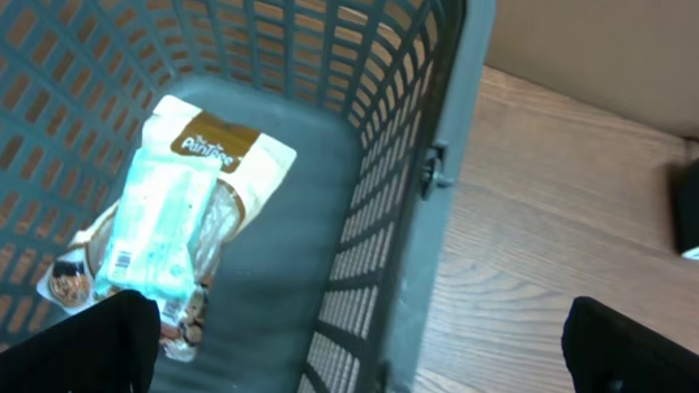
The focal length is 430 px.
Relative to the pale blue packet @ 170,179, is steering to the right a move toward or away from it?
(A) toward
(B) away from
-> B
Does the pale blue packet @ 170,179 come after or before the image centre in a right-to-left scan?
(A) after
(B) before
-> A
